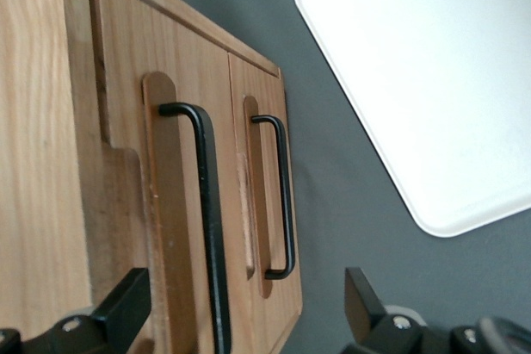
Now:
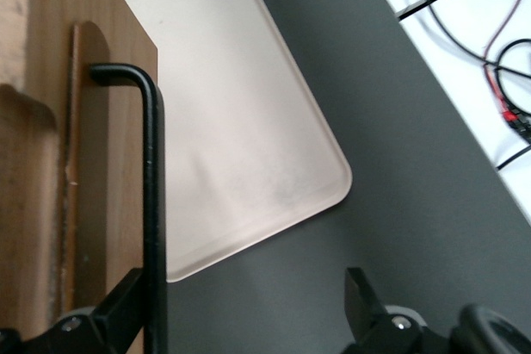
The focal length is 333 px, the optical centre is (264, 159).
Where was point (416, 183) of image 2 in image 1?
out of view
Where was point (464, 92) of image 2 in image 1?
out of view
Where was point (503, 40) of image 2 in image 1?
out of view
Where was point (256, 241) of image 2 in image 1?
out of view
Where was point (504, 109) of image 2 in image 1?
out of view
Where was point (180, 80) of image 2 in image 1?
[437, 26]
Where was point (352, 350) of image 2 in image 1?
on the gripper
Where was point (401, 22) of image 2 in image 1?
out of view
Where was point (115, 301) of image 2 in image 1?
on the gripper
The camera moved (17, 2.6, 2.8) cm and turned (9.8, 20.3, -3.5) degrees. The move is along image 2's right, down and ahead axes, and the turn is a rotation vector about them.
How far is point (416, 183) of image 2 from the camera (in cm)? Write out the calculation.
Match in image 1: out of view, so can't triangulate
Estimated depth ~ 40.5 cm
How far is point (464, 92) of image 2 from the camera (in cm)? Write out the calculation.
Match in image 1: out of view, so can't triangulate
Estimated depth ~ 42.4 cm
